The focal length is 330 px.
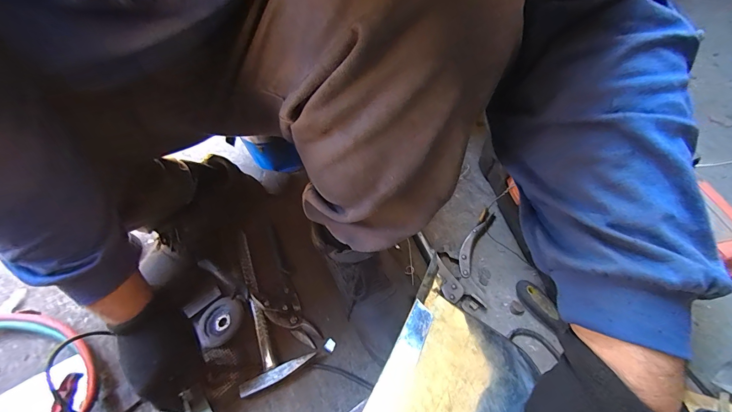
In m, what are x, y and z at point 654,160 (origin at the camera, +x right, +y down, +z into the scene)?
(0.163, -0.026, 0.185)

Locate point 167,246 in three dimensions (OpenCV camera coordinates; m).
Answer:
(-0.341, 0.070, 0.558)

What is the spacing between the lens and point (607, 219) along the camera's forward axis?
0.192m

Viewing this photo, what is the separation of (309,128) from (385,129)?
0.062 metres

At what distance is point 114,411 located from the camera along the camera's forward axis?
0.488 meters

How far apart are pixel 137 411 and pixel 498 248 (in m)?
0.649

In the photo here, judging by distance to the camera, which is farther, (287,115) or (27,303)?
(27,303)

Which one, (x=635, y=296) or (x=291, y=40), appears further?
(x=291, y=40)

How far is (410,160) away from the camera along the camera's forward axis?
0.237m

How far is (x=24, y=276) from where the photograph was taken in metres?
0.308

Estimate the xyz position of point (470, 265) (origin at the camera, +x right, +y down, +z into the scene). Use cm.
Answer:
(18.9, 10.8, 59.0)

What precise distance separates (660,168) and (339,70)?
18.9cm

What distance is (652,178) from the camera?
186mm

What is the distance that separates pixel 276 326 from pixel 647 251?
517 mm

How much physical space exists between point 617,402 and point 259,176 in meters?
0.700

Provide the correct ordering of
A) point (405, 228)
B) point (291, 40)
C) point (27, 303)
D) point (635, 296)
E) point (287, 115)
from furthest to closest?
point (27, 303) > point (405, 228) > point (287, 115) > point (291, 40) > point (635, 296)

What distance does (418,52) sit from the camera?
171 mm

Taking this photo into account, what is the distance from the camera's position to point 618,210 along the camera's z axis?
0.189 m

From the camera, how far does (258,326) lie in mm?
536

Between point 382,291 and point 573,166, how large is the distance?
1.132 feet

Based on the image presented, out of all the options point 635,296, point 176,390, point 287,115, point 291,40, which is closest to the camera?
point 635,296

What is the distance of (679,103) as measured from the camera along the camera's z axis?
0.191 m
